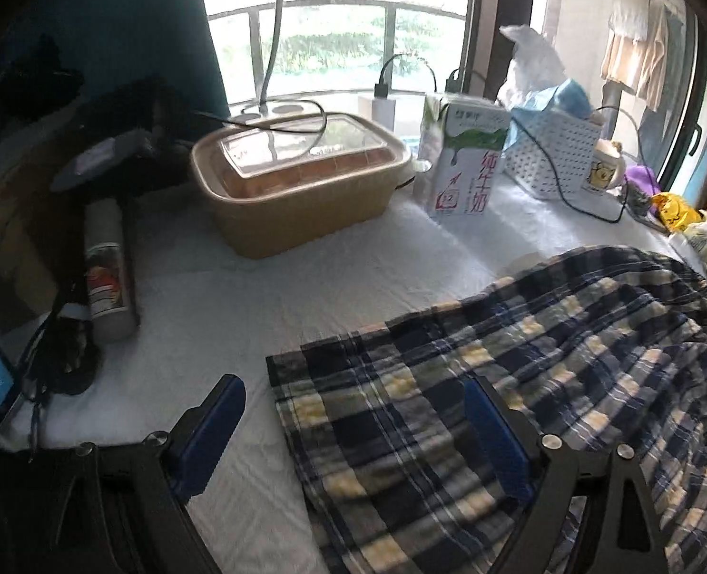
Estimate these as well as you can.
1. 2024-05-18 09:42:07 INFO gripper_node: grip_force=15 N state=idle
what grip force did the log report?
The log reported a grip force of 15 N.
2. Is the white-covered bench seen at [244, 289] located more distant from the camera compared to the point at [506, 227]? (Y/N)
N
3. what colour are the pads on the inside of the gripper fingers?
Dark blue
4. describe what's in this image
A two-fingered gripper is over a white-covered surface with a checked cloth, a lidded food container, a milk carton and a tissue box near a bright window.
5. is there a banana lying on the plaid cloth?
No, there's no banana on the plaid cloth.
